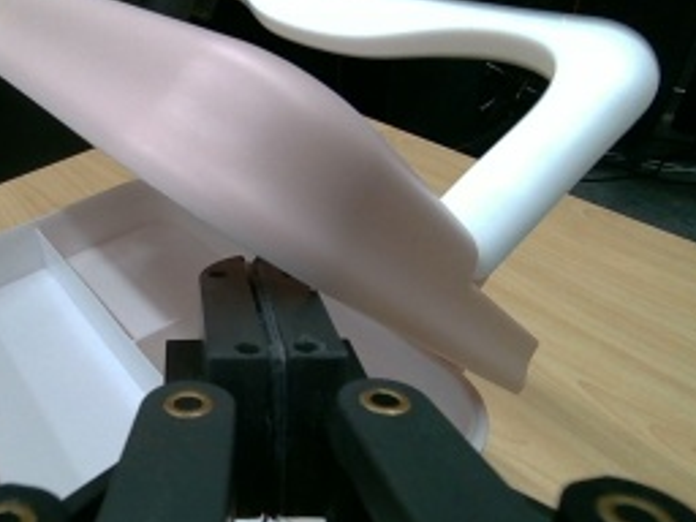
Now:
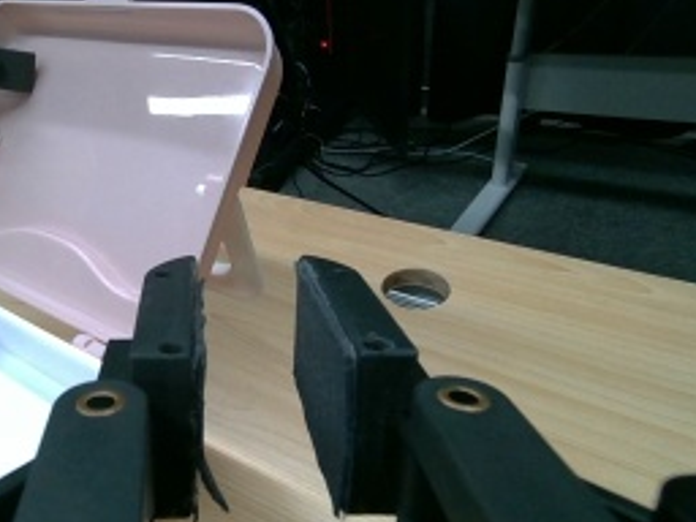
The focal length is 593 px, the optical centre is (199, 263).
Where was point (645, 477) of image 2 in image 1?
out of view
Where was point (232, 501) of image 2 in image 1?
out of view
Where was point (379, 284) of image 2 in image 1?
out of view
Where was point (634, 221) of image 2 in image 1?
out of view
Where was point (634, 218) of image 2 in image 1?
out of view
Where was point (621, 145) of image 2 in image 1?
out of view
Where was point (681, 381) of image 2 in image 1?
out of view
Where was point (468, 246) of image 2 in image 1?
out of view
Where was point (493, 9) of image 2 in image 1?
out of view
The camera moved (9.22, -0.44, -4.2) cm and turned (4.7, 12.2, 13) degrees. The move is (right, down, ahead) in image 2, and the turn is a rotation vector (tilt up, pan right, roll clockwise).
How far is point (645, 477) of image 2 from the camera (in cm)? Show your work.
Match in image 1: out of view, so can't triangulate
Depth by eye ~ 30.4 cm
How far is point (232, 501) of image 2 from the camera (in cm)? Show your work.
Match in image 1: out of view, so can't triangulate
Depth by eye ~ 33.1 cm
